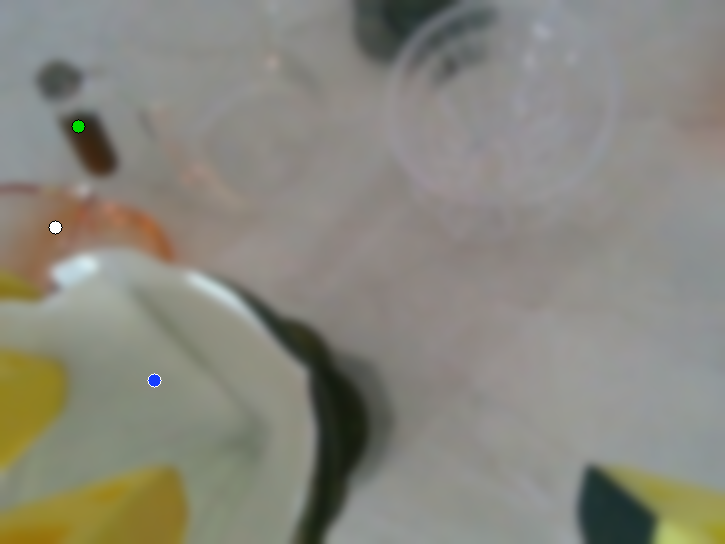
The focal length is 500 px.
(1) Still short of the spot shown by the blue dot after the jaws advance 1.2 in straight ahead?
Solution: Yes.
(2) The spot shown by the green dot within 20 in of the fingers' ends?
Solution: Yes.
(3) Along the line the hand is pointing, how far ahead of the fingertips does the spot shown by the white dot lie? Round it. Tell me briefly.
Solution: Something like 11 in.
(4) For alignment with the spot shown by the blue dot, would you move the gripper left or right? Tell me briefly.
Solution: The spot shown by the blue dot? left.
